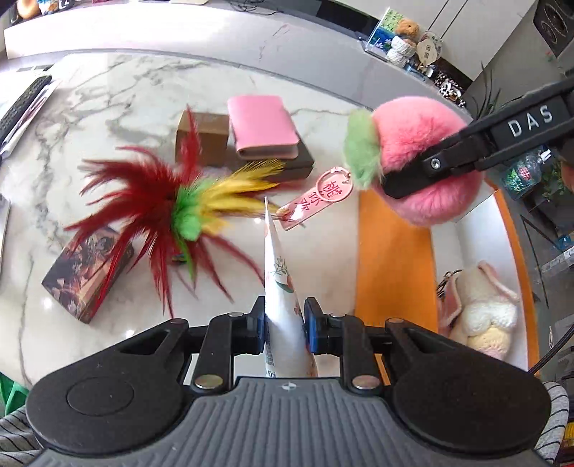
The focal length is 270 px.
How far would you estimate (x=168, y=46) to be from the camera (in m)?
1.13

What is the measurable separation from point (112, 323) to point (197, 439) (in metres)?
0.24

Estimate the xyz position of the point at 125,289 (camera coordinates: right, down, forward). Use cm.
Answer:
(-16.8, 5.1, 23.5)

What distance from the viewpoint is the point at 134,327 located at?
22.2 centimetres

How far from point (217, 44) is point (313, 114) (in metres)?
1.15

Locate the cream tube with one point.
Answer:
(282, 287)

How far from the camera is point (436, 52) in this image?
1.15 metres

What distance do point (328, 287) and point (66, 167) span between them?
1.280 feet

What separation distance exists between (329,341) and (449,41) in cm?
190.2

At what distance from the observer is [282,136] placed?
13.03 inches

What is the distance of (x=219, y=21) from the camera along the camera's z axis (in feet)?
3.33

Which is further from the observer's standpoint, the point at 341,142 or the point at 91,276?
the point at 341,142

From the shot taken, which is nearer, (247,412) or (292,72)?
(247,412)

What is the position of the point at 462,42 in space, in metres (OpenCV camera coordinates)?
(1.104, -1.248, 1.064)

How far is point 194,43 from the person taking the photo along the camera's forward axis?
1.13 m

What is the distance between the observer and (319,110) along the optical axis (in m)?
0.49

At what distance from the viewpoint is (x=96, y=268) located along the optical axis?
0.21 metres

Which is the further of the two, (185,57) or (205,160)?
(185,57)
